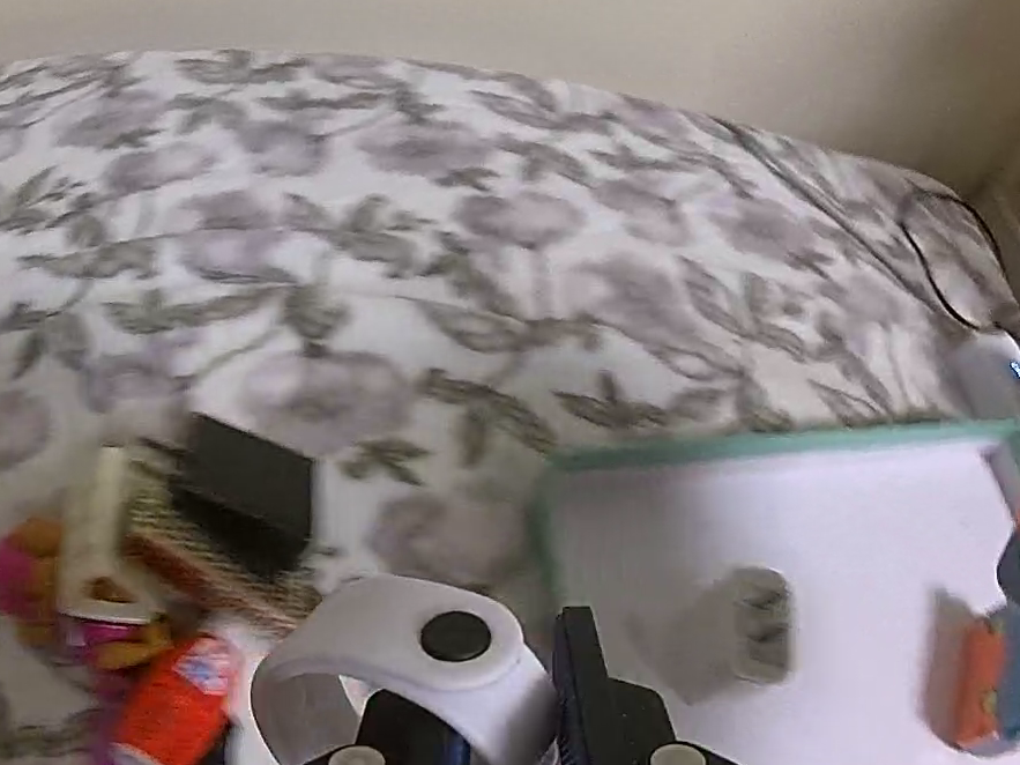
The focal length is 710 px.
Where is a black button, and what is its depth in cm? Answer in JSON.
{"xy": [452, 636], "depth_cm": 10.0}
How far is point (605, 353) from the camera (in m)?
0.325
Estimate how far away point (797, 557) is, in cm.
28.9
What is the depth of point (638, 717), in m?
0.089
